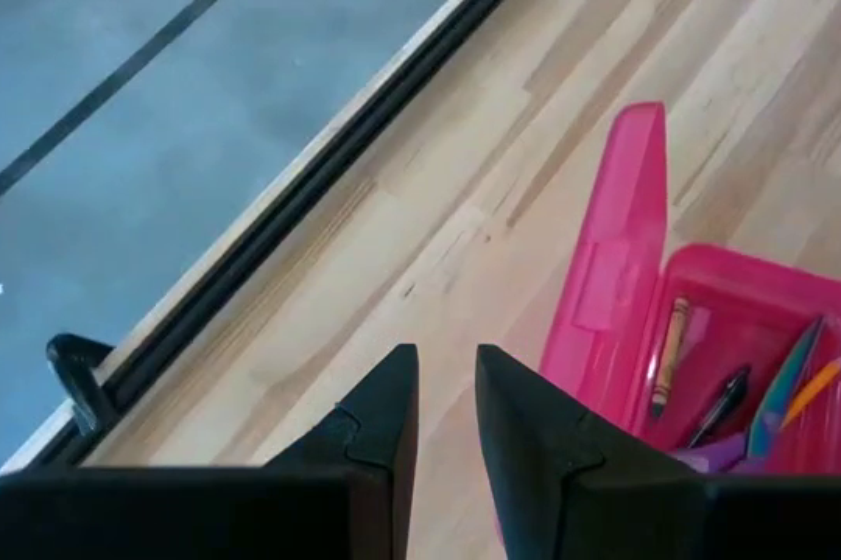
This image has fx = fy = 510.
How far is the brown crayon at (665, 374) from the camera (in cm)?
37.2
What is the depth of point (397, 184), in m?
0.424
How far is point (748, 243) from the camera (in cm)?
38.0
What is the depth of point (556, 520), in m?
0.062
